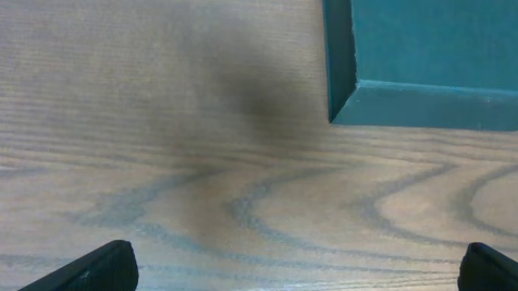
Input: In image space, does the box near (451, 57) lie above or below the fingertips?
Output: In the image, the box near (451, 57) is above the fingertips.
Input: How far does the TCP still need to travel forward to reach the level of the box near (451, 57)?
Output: 209 mm more.
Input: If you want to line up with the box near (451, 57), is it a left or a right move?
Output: Right!
